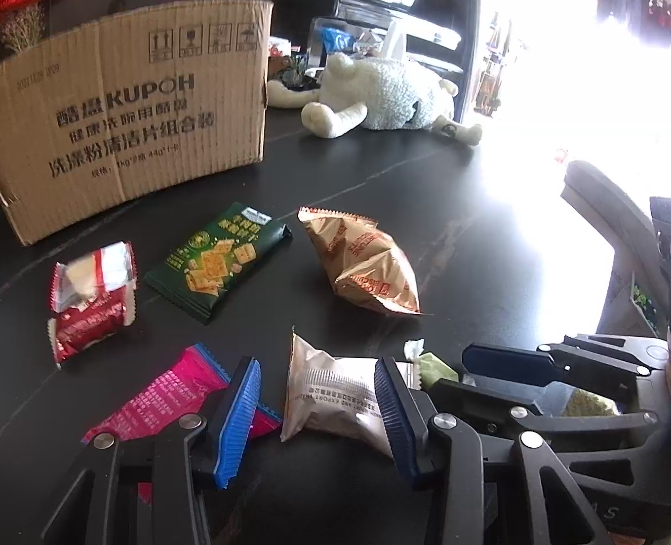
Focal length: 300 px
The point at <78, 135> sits 136 mm from the camera.
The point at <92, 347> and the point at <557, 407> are 297 mm apart.
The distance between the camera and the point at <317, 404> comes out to 113 mm.
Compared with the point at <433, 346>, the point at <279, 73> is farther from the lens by 238 mm.
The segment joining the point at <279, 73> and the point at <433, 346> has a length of 461 mm.
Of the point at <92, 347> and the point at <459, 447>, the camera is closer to the point at <459, 447>.
